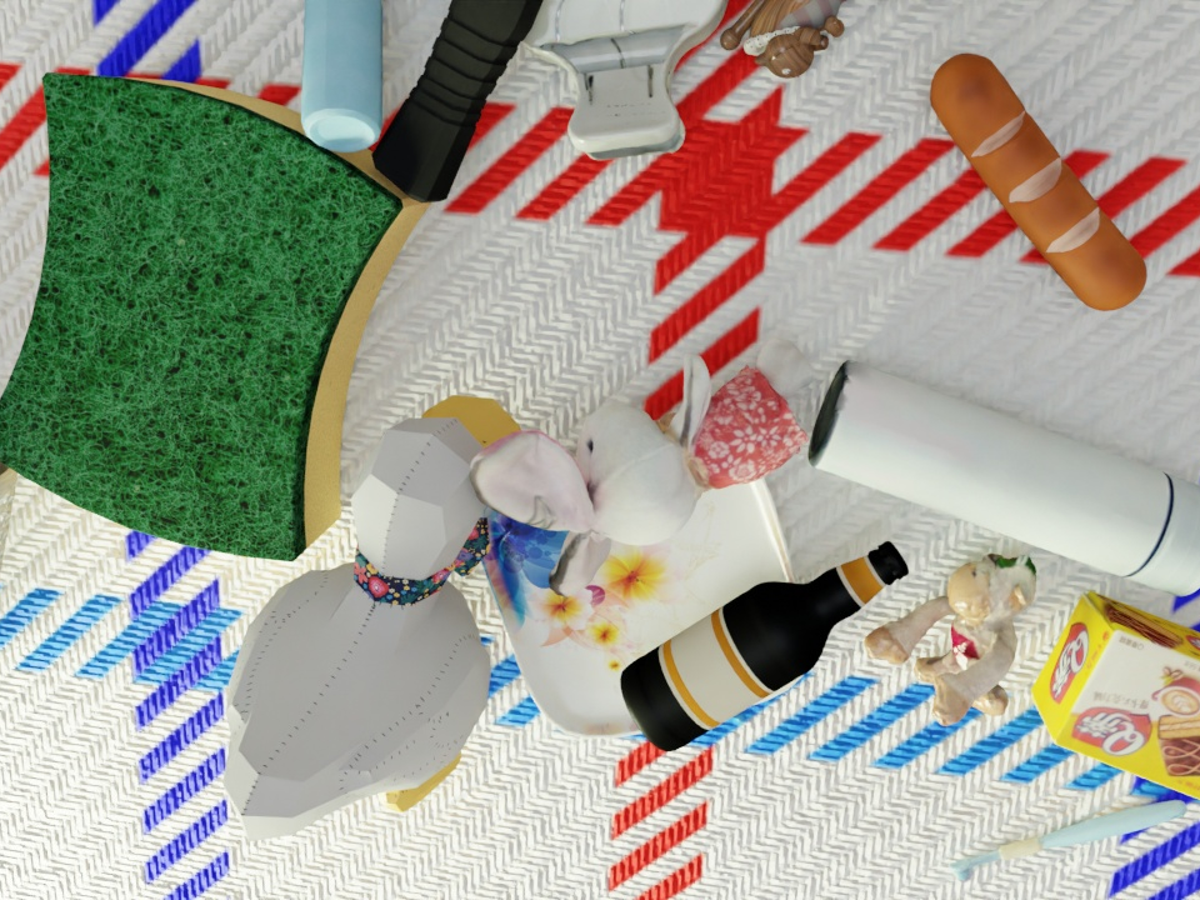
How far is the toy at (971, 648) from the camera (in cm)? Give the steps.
Edges: (864, 640), (1016, 640)
True size ≈ 9.0 cm
Size in the image = 1016 - 864 = 152 px
Focal length ≈ 1150 px
Depth = focal length · true size / size in the image = 1150 · 9.0 / 152 = 68.1 cm
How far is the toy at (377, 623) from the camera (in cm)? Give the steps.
Edges: (452, 396), (404, 809)
True size ≈ 23.5 cm
Size in the image = √((452 - 404)² + (809 - 396)²) = 416 px
Depth = focal length · true size / size in the image = 1150 · 23.5 / 416 = 65.0 cm
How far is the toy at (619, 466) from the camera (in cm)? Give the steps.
Edges: (520, 523), (805, 357)
True size ≈ 18.2 cm
Size in the image = √((805 - 520)² + (523 - 357)²) = 330 px
Depth = focal length · true size / size in the image = 1150 · 18.2 / 330 = 63.4 cm
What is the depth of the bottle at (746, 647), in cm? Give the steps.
Edges: (634, 720), (900, 554)
True size ≈ 18.6 cm
Size in the image = √((900 - 634)² + (720 - 554)²) = 314 px
Depth = focal length · true size / size in the image = 1150 · 18.6 / 314 = 68.1 cm
